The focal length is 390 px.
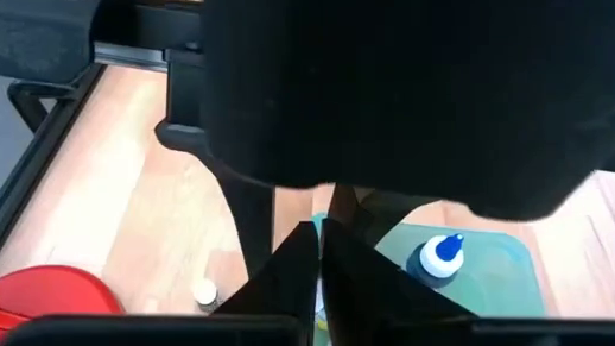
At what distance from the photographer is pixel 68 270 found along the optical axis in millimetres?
314

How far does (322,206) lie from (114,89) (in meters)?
0.31

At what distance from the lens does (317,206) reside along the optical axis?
1.348 ft

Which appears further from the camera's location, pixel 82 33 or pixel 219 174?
pixel 219 174

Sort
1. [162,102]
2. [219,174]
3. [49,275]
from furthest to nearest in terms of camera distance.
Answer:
[162,102] > [49,275] > [219,174]

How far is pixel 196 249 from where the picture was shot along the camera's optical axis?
0.37 m

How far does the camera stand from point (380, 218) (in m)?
0.12

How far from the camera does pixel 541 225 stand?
0.43m

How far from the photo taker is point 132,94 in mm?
479

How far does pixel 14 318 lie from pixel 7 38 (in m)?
0.24

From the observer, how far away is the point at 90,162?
0.41 metres

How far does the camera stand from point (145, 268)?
0.35m

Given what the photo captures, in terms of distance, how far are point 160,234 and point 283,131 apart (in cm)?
36.6

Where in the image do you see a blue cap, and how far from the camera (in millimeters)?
(443,256), 279 millimeters

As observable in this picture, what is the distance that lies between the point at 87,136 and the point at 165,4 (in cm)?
38.7

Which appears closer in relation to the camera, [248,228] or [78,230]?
[248,228]

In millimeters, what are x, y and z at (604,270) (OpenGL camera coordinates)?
(296, -97, -401)

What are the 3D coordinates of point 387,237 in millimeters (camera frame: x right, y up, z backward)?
(80, -65, -395)
